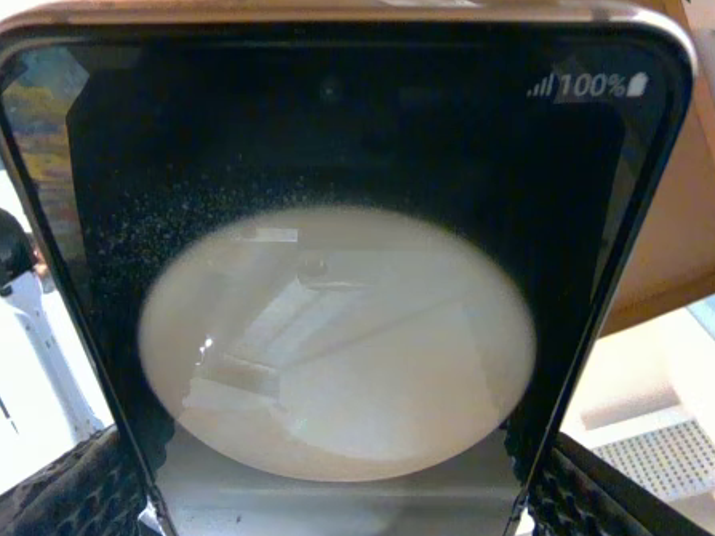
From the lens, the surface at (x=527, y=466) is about 9.1cm away.
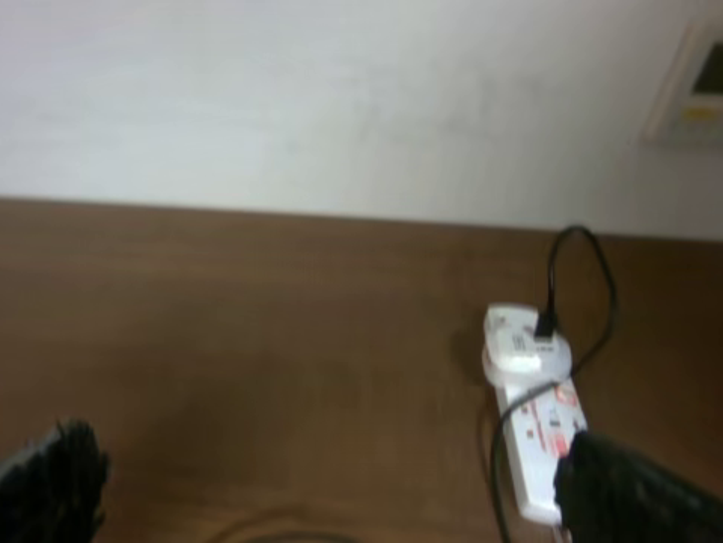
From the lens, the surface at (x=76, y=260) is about 56.6cm away.
